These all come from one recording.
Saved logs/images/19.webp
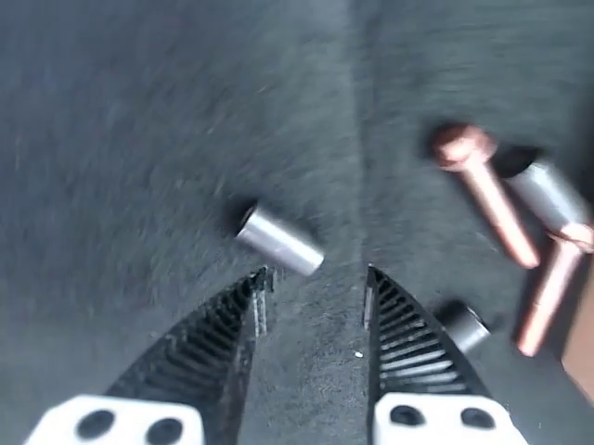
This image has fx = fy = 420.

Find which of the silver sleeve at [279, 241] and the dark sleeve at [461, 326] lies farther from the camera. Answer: dark sleeve
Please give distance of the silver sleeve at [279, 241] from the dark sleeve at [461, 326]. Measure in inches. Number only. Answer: 3.8
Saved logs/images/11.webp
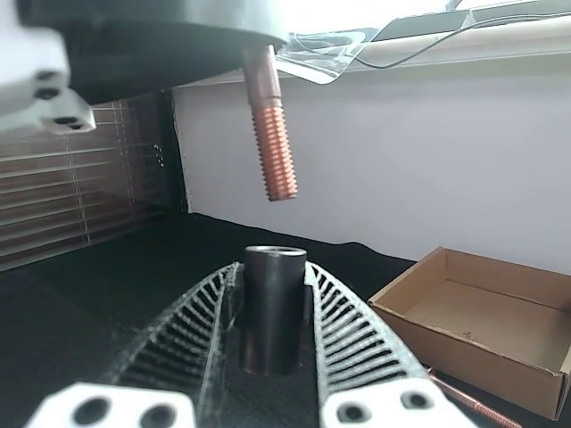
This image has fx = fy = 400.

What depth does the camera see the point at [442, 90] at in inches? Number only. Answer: 17.5
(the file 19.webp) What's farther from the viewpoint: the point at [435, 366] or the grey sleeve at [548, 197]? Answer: grey sleeve at [548, 197]
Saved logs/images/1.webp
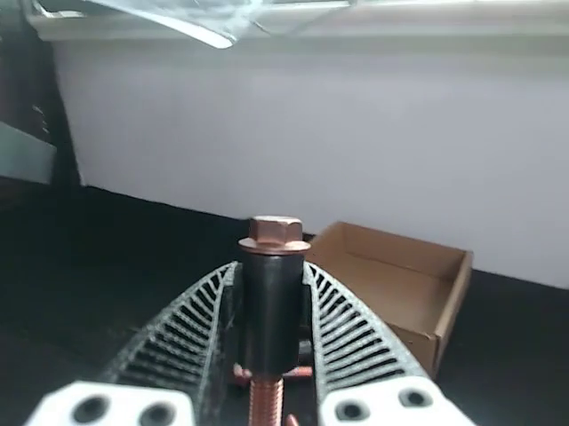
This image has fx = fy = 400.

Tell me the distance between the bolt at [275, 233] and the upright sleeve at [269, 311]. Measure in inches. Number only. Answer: 1.0
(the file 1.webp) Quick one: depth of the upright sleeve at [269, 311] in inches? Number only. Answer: 5.0
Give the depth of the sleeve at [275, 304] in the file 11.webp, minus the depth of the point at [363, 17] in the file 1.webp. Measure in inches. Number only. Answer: -10.8
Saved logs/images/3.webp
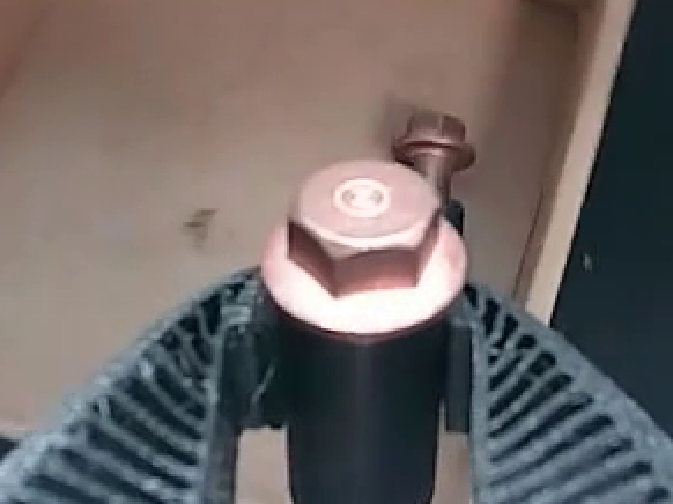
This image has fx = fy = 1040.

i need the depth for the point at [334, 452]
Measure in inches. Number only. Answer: 5.2
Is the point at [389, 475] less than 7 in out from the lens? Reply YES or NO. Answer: YES
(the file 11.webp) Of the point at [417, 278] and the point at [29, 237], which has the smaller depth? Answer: point at [417, 278]
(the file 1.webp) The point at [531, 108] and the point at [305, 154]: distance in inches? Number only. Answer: 9.8
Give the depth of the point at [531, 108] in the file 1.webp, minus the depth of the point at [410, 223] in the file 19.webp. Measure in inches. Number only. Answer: 8.0
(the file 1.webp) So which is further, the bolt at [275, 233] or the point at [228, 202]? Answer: point at [228, 202]
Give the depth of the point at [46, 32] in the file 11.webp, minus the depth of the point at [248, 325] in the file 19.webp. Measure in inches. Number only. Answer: -1.7
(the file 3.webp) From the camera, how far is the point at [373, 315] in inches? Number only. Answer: 4.6
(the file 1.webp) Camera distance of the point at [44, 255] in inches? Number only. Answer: 19.1
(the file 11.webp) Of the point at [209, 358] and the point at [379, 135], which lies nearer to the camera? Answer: point at [209, 358]
